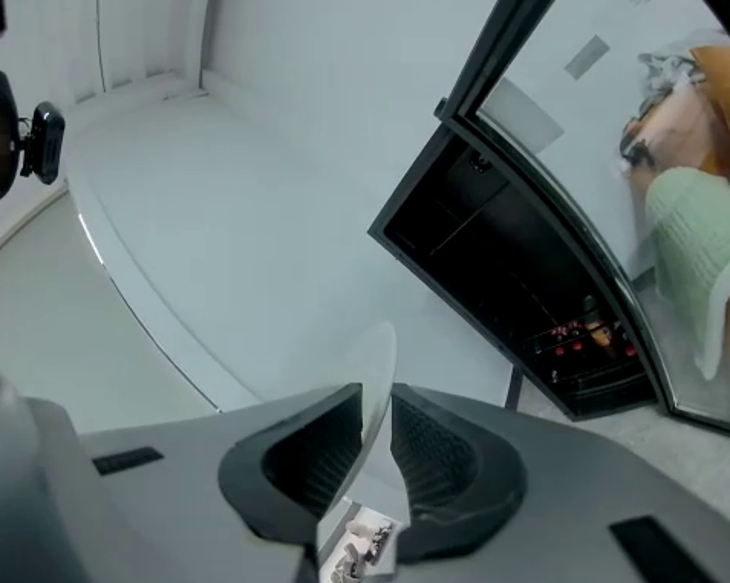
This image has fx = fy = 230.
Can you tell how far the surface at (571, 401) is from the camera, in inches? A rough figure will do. 23
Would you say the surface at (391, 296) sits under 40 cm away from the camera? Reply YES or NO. NO
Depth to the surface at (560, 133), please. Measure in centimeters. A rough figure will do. 20
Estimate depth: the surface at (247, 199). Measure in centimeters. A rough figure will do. 85
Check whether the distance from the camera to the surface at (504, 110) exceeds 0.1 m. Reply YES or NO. YES
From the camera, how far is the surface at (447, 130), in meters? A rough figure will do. 0.32
